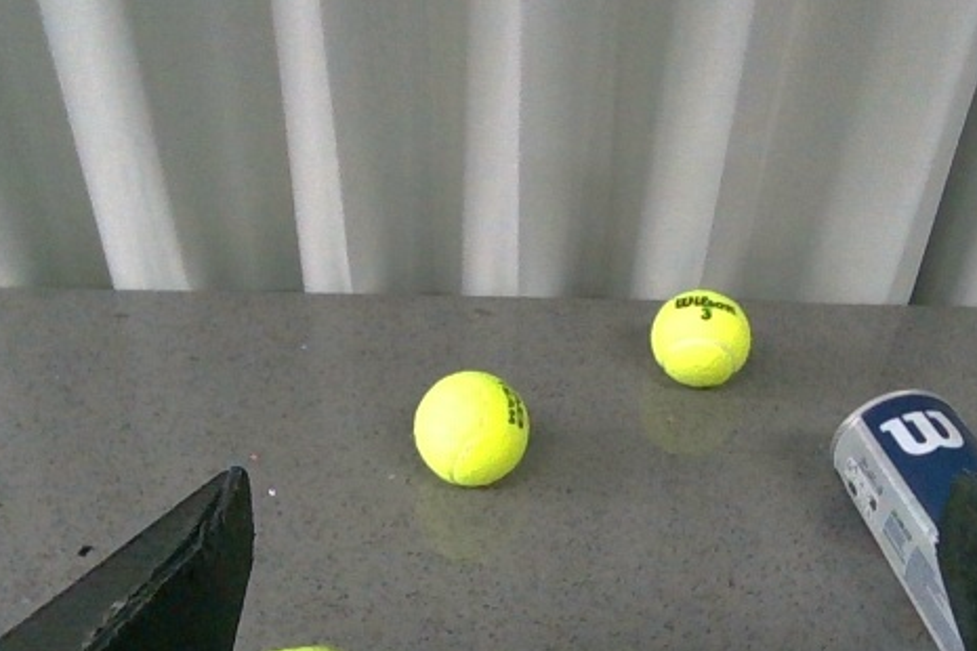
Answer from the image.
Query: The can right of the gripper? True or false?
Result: True.
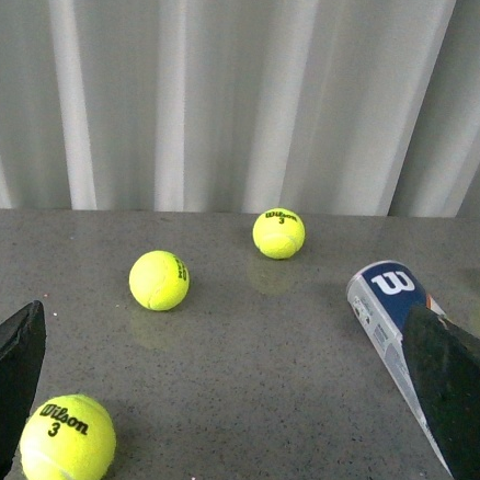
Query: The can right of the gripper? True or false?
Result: True.
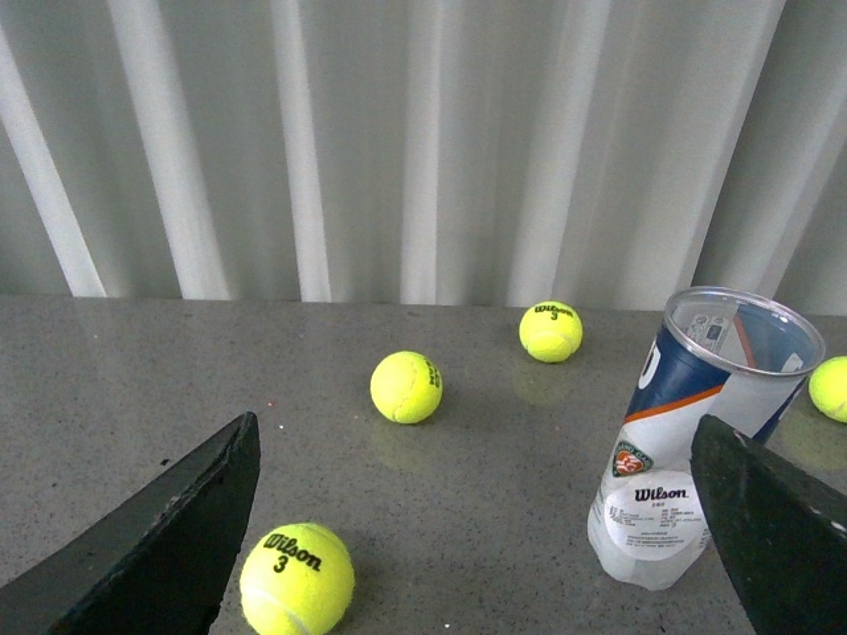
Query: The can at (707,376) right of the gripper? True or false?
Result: True.
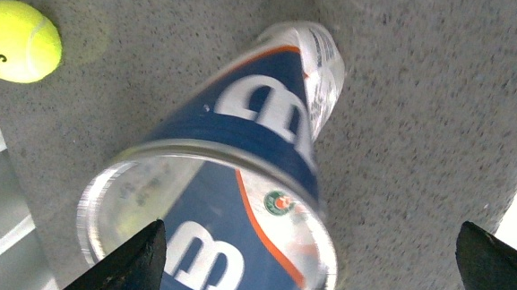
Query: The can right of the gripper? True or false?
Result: False.
